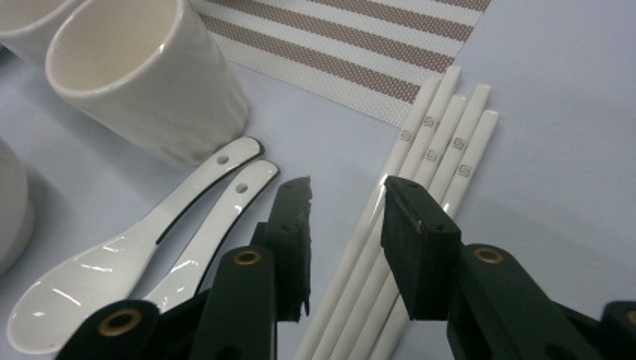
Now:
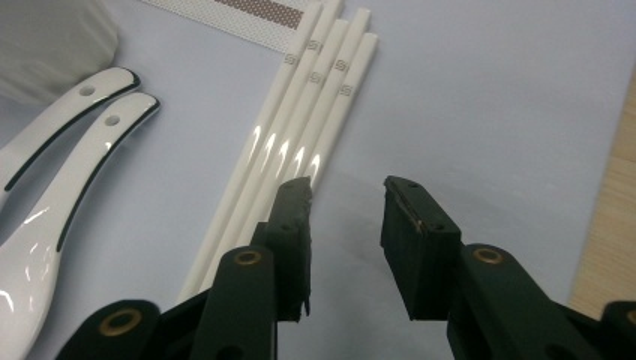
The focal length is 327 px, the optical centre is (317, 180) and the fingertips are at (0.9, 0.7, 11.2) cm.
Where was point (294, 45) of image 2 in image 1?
[410, 121]
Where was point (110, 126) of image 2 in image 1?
[239, 193]
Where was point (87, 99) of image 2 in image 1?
[222, 167]
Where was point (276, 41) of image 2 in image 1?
[391, 114]
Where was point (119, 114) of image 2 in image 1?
[247, 182]
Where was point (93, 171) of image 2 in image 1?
[226, 232]
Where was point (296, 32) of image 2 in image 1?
[411, 106]
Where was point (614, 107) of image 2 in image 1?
out of view
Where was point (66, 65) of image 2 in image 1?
[209, 137]
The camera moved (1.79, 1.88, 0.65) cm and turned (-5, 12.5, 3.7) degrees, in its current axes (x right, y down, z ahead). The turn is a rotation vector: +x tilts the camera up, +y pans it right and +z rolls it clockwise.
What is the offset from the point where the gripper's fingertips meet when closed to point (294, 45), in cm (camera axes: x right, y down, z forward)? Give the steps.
Same point in image 1: (410, 121)
Lens distortion: small
Corrected for the turn = (410, 121) rotated by (5, -12.5, -3.7) degrees = (333, 90)
Disparity in y = 90 − 45 = 45 px
Pixels from centre = 90 − 180 = -90 px
Depth = (focal length × move down − pixels from centre × move ahead) / disparity = (327 × 1.88 − (-90) × 0.65) / 45 = (614.76 − (-58.5)) / 45 = 673.26 / 45 = 15.0 cm
Right of the camera = (x − centre x) × depth / focal length = (294 − 317) × 15.0 / 327 = -1.1 cm
Down from the camera = (y − centre y) × depth / focal length = (45 − 180) × 15.0 / 327 = -6.2 cm
Offset = (right, down, depth) − fingertips = (-1.1, -6.2, 15.0) − (0.9, 0.7, 11.2) = (-2.0, -6.9, 3.8) cm
Would the fingertips close on that exact spot? no
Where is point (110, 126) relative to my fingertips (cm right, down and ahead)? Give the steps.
Same point in image 1: (239, 193)
Lens distortion: small
Corrected for the turn = (239, 193) rotated by (5, -12.5, -3.7) degrees = (158, 172)
Disparity in x = 158 − 110 = 48 px
Pixels from centre = 158 − 317 = -159 px
Depth = (focal length × move right − pixels from centre × move ahead) / disparity = (327 × 1.79 − (-159) × 0.65) / 48 = (585.33 − (-103.35)) / 48 = 688.68 / 48 = 14.3 cm
Right of the camera = (x − centre x) × depth / focal length = (110 − 317) × 14.3 / 327 = -9.1 cm
Down from the camera = (y − centre y) × depth / focal length = (126 − 180) × 14.3 / 327 = -2.4 cm
Offset = (right, down, depth) − fingertips = (-9.1, -2.4, 14.3) − (0.9, 0.7, 11.2) = (-10.0, -3.1, 3.1) cm
Would the fingertips close on that exact spot? no
